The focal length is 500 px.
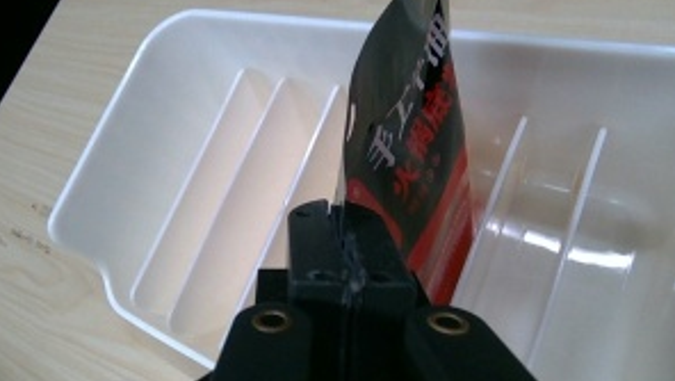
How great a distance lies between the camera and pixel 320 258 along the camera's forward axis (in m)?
0.085

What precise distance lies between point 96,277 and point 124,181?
10.9cm

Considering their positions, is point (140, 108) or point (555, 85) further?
point (140, 108)

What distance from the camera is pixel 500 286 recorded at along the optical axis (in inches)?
8.81

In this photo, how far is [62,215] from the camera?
8.13 inches

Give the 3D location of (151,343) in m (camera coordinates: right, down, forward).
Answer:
(-0.106, 0.087, 0.270)

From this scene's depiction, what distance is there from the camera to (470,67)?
0.597 feet

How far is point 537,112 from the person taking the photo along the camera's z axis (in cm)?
19.0

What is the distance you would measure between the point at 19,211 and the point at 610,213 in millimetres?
377

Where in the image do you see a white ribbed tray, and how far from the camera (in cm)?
(174, 101), 24.1 cm

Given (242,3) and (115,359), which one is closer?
(115,359)

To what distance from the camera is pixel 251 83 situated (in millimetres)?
242

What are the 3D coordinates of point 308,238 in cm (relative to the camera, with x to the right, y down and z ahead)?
(-0.6, 0.9, 9.2)

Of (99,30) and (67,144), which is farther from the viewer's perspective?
(99,30)

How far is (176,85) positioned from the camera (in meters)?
0.240

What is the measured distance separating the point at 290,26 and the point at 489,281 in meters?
0.139

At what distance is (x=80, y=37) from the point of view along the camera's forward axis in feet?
1.332

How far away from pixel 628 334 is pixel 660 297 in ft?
0.062
